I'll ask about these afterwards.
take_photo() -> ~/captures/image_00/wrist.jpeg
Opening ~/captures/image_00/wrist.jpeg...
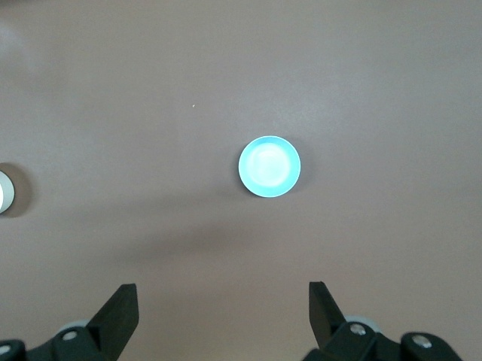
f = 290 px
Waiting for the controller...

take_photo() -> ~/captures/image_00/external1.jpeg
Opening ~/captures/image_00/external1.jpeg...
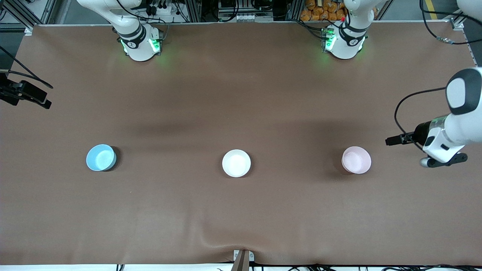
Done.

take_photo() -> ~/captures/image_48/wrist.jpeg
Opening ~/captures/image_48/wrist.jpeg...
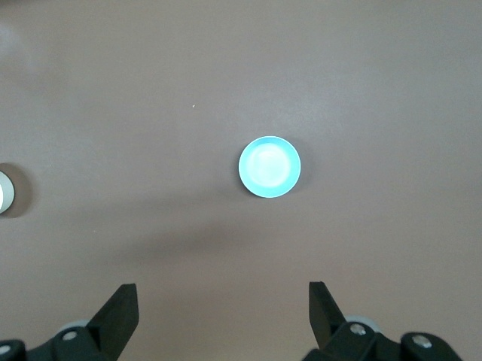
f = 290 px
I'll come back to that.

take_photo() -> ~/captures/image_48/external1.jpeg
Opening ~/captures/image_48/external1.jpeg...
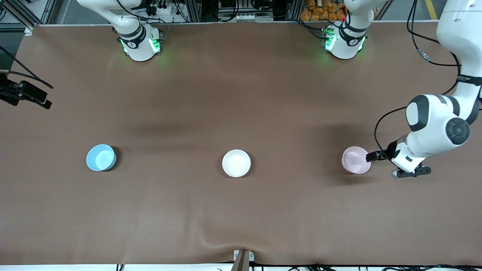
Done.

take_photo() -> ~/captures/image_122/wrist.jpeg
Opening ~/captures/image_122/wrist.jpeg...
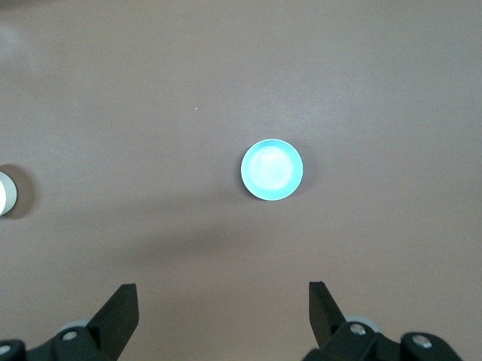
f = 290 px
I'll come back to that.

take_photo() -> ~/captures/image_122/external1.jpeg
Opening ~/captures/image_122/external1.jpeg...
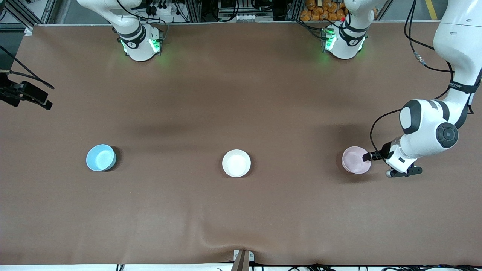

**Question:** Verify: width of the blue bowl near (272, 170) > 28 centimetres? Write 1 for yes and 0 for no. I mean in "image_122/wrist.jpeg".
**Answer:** 0

